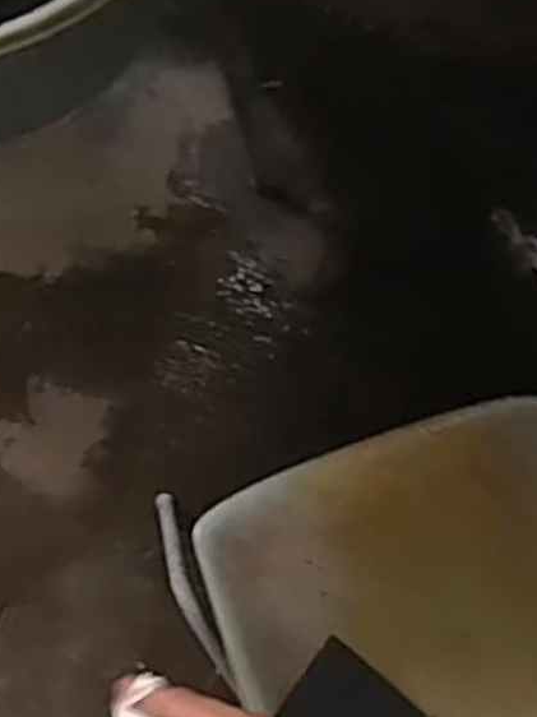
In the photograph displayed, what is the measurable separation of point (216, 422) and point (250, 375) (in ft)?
0.302

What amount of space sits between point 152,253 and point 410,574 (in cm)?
69.9

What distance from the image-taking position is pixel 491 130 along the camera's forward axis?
1491 mm

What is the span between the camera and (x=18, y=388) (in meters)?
1.482

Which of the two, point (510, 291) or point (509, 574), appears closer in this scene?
point (509, 574)

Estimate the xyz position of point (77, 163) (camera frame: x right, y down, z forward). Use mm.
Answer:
(-308, -310, 1569)

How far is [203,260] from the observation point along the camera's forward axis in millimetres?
1573

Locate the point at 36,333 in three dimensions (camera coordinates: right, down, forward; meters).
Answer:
(-0.362, -0.038, 1.505)

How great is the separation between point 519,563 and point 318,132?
0.777 metres

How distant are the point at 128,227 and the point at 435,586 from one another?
767mm

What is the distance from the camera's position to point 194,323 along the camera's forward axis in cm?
155.5

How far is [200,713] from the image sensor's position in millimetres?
495

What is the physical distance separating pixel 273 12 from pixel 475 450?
2.821 feet

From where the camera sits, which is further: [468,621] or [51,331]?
[51,331]

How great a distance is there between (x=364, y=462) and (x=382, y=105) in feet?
2.219

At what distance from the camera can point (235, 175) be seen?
5.235ft

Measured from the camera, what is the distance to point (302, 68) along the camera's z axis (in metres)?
1.597

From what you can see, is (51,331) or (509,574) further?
(51,331)

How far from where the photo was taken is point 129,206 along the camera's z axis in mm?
1574

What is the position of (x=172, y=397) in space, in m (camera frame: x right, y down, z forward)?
(-0.149, 0.061, 1.504)

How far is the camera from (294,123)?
1.599 meters
